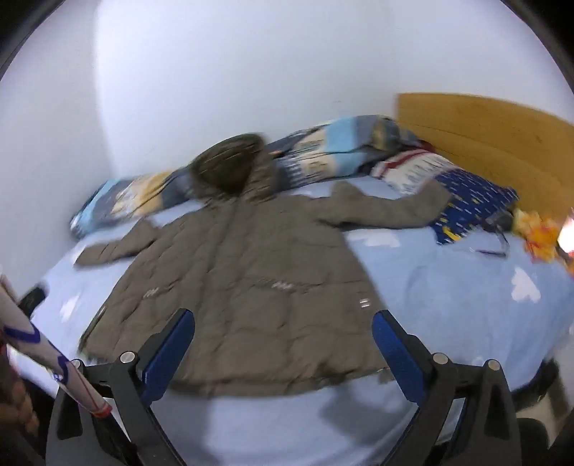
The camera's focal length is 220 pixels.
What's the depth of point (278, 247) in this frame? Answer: About 45.0 cm
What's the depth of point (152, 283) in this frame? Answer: About 39.8 cm
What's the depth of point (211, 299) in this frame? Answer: About 35.0 cm
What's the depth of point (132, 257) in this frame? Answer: About 55.6 cm
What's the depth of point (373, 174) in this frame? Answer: About 83.9 cm
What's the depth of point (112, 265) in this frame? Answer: About 54.4 cm
